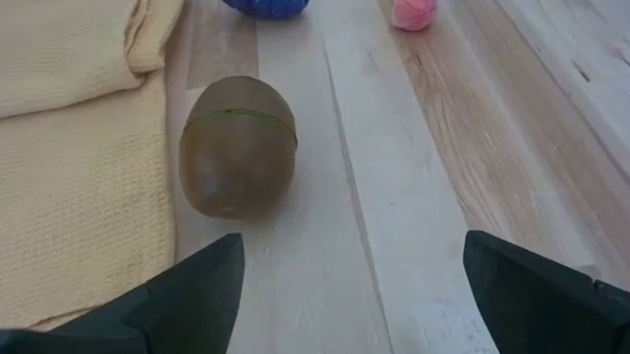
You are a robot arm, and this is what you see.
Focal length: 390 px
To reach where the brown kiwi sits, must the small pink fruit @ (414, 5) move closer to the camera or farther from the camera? closer
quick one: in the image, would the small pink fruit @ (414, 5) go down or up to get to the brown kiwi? down
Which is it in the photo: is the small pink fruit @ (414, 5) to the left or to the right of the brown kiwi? right
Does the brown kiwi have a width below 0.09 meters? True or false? true
